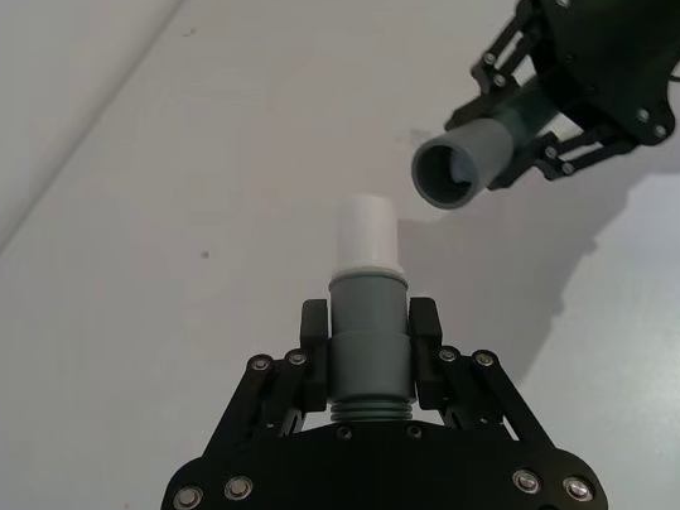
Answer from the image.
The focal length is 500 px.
Prompt: is the spot at x=144, y=77 behind the spot at x=304, y=456 depth-wise
a) No
b) Yes
Response: b)

Prompt: is the spot at x=106, y=212 behind the spot at x=297, y=318 depth-wise
a) Yes
b) No
Response: a)

Prompt: What's the straight distance from the spot at x=297, y=318 over to the spot at x=611, y=437?
a) 7.5 in
b) 4.0 in
Response: a)

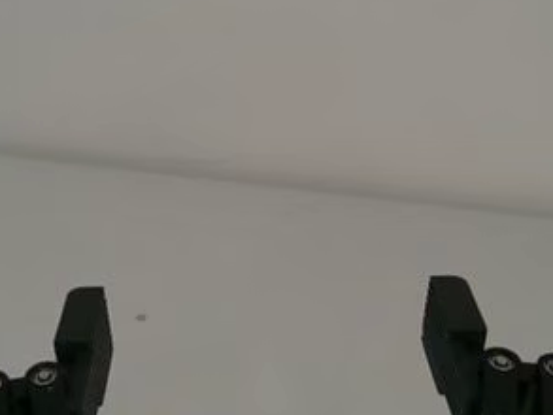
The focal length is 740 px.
Prompt: is the spot at x=178, y=376 behind the spot at x=259, y=170 depth-wise
a) Yes
b) No
Response: b)

Prompt: What's the straight distance from the spot at x=227, y=66 over to the spot at x=17, y=46?
a) 5.7 in
b) 9.3 in
c) 3.5 in
Response: a)

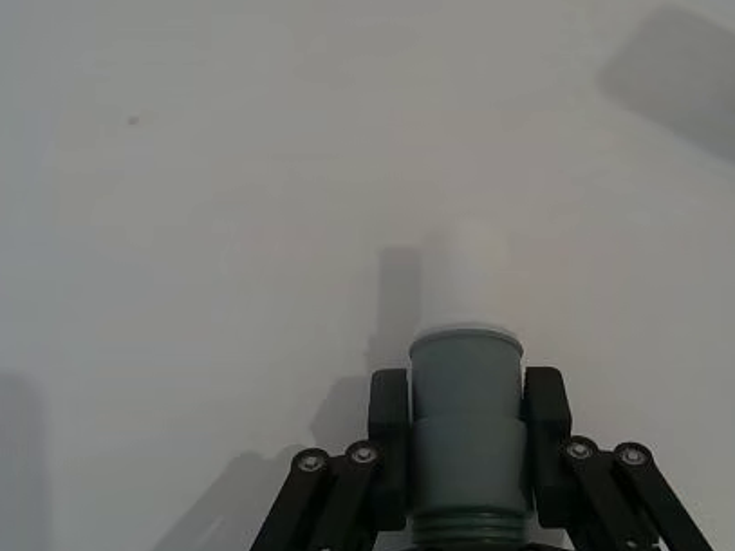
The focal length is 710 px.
Prompt: is the spot at x=116, y=510 behind the spot at x=168, y=190 depth-wise
a) Yes
b) No
Response: b)

Prompt: What's the straight distance from the spot at x=31, y=472 over to the spot at x=116, y=510?
Response: 0.7 in

